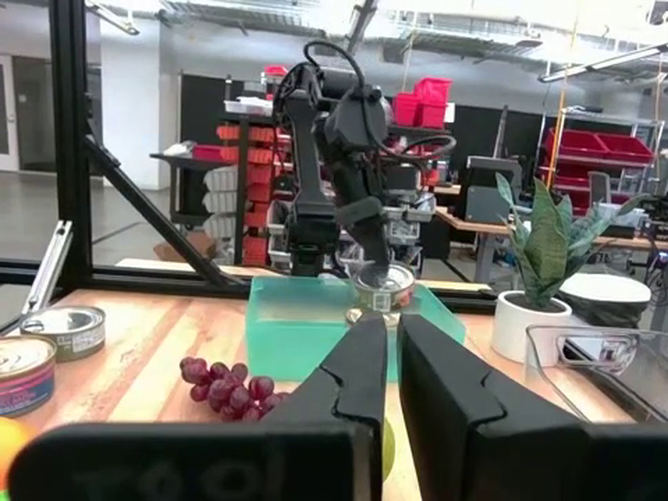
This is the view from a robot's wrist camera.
Q1. Tell me whether the spot at <124, 388> is closer to the camera than the spot at <594, 89>.
A1. yes

Q2. How far does the camera sit from the spot at <476, 135> in millimetres?
A2. 4760 mm

Q3. Tell me how far into the scene the spot at <479, 375> sits, measured from the camera. Measure in millimetres.
A3. 70 mm

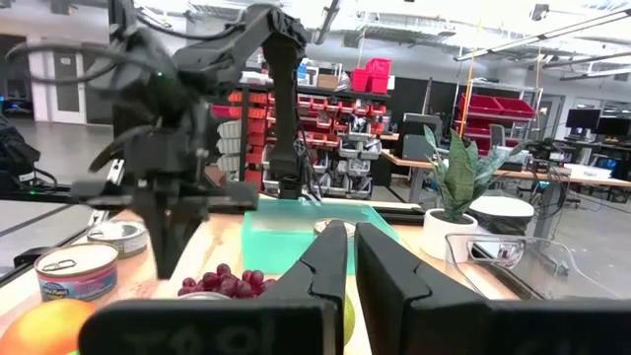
Q4. Tell me whether the spot at <317, 130> is closer to the camera than the spot at <422, 60>.
A4. yes

Q5. How far does the camera sit from the spot at <369, 149> in millimetres?
A5. 2289 mm

Q6. Tell me how far into the scene the spot at <35, 171> sits, measured from the camera. Measure in millimetres.
A6. 710 mm

